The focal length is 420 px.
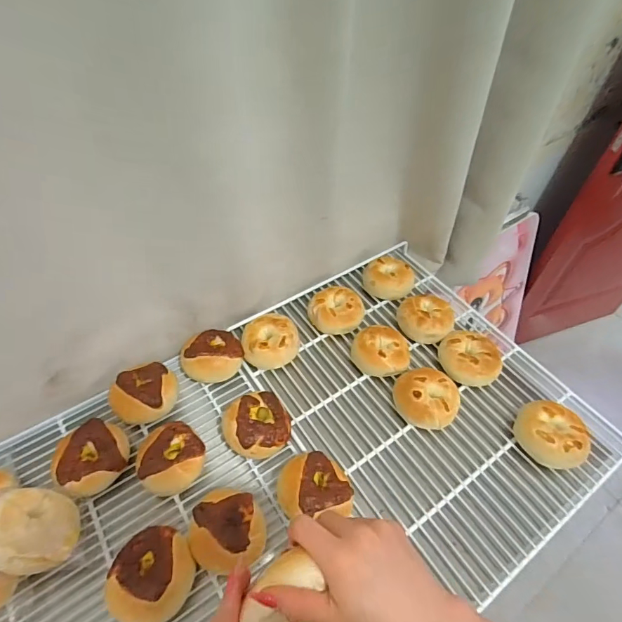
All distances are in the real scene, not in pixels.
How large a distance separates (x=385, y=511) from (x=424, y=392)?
19.6 centimetres

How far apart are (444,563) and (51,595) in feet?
1.736

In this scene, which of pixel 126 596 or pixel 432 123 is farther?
pixel 432 123

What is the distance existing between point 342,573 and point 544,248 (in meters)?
1.272

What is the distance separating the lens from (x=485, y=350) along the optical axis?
75.6 cm

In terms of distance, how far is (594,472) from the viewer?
2.194 feet

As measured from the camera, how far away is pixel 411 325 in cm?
79.7

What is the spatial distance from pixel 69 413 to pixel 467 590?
65.9 cm

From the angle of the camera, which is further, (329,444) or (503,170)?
(503,170)

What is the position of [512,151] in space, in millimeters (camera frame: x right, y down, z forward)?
(373, -296, 773)

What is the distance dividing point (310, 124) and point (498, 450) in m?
0.594

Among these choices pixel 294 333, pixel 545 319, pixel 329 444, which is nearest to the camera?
pixel 329 444

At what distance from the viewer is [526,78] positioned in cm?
70.3

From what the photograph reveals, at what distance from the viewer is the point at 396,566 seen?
28.8 cm

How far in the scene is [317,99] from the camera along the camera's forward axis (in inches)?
22.53

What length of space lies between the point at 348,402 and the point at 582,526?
3.565 ft

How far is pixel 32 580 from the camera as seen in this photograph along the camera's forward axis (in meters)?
0.549

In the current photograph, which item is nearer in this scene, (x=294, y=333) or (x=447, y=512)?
(x=447, y=512)

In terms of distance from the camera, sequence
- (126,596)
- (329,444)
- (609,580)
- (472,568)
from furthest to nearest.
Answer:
(609,580)
(329,444)
(472,568)
(126,596)

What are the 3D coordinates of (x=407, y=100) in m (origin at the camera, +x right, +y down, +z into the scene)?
(0.162, -0.354, 0.701)

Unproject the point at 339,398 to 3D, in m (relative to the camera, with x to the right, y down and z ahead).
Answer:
(0.051, 0.157, 0.749)

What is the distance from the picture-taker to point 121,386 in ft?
2.223

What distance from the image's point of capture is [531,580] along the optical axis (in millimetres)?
1217
